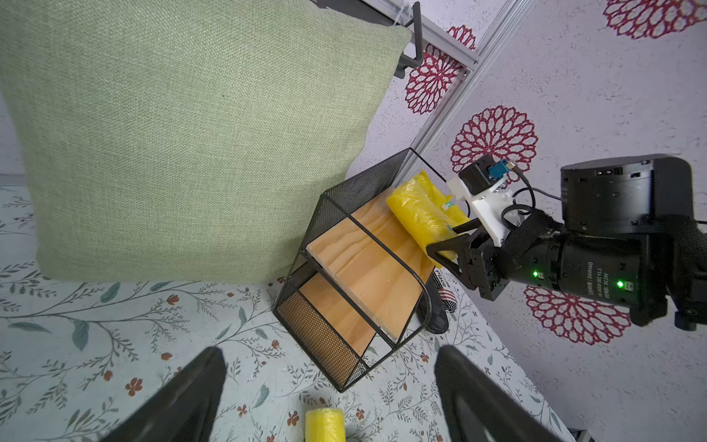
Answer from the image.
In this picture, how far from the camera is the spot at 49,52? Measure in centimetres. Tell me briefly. Roughly 17.3 cm.
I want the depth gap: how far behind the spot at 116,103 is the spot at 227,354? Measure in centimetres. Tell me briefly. Roughly 15.2 cm farther from the camera.
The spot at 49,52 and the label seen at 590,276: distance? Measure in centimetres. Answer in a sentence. The distance is about 46.4 cm.
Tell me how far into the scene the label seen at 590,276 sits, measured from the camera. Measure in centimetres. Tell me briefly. Estimated at 22.4 cm.
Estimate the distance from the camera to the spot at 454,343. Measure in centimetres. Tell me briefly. About 54.6 cm.
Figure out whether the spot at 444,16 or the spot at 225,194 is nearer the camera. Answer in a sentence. The nearer one is the spot at 225,194.
